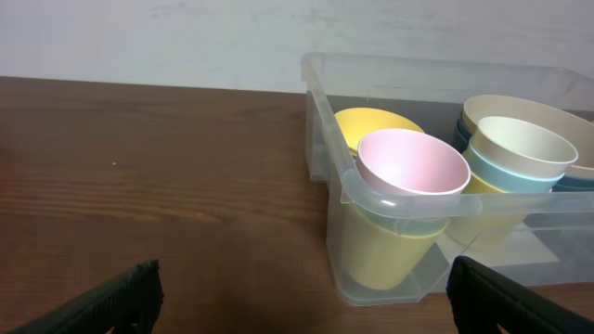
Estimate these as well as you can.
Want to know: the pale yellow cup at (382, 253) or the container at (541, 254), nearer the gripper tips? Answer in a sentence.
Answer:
Pretty sure it's the pale yellow cup.
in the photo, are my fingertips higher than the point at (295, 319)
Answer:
Yes.
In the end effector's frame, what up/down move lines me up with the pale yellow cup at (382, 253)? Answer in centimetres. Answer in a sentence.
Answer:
Go 7.7 centimetres down.
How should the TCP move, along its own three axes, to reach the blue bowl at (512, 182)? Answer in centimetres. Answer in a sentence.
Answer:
The hand-frame displacement from the fingertips to the blue bowl at (512, 182) is 17.6 centimetres to the right, 4.7 centimetres down and 14.5 centimetres forward.
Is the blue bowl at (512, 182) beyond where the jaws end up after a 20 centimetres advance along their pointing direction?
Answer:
No
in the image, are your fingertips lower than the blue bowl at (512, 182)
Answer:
Yes.
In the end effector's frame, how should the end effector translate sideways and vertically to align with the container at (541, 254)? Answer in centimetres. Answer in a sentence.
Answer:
Shift 20.1 centimetres to the right and 10.1 centimetres down.
